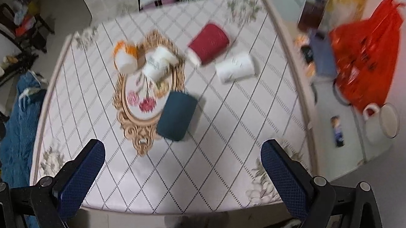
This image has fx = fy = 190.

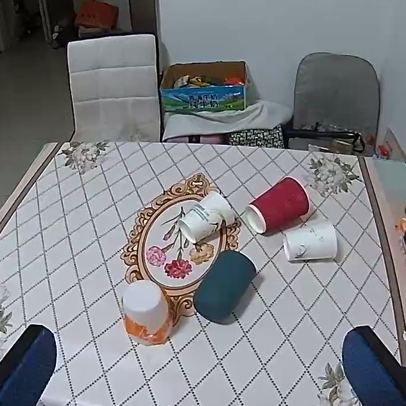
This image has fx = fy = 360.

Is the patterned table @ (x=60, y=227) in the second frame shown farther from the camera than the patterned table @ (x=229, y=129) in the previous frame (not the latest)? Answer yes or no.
yes
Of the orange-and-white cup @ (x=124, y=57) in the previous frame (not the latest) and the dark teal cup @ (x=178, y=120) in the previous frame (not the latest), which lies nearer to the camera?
the dark teal cup
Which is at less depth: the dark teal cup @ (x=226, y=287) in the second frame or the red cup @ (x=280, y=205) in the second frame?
the dark teal cup
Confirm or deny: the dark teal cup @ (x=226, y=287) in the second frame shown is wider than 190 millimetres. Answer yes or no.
no
